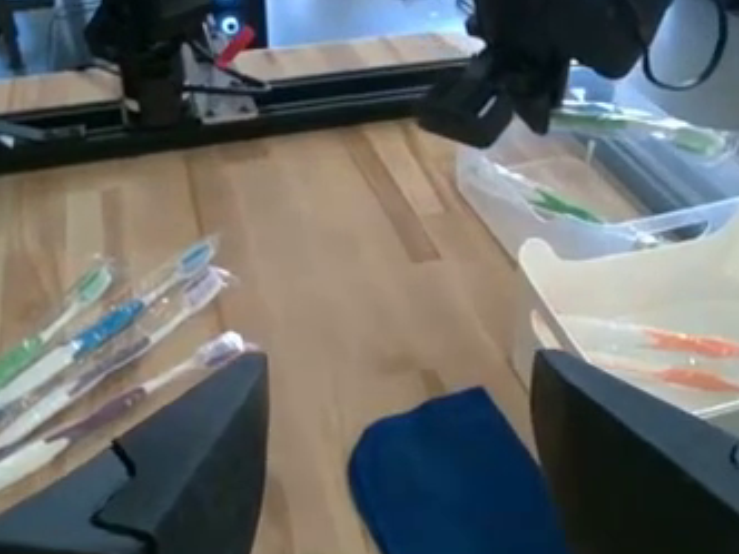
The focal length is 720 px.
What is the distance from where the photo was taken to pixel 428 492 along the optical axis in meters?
0.38

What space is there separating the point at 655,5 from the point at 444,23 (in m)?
2.72

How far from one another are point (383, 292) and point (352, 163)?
16.8 centimetres

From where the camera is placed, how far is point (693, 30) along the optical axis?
118.04 inches

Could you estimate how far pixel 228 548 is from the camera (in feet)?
0.27

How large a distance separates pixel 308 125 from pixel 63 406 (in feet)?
1.15

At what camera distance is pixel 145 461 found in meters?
0.07

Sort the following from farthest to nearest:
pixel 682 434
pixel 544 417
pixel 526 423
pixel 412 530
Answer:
pixel 526 423 → pixel 412 530 → pixel 544 417 → pixel 682 434

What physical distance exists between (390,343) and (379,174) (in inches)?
7.71

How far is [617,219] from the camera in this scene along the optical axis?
1.846 feet

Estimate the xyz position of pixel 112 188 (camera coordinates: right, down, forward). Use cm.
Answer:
(-21.1, -7.3, 58.7)

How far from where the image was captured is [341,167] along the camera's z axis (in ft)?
2.03

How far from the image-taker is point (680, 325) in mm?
475

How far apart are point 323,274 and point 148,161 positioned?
0.21m

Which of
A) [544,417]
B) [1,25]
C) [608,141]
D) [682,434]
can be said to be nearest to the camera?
[682,434]

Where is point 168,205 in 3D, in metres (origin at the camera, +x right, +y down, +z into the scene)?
(-0.160, -0.057, 0.570)

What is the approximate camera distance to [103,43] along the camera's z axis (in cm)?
57.5

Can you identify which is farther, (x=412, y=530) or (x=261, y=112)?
(x=261, y=112)

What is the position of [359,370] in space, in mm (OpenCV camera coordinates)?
(-7, 57, 445)

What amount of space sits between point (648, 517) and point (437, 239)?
0.47 m

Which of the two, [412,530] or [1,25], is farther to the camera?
[1,25]

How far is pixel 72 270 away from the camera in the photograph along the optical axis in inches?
19.99

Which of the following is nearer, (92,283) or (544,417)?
(544,417)
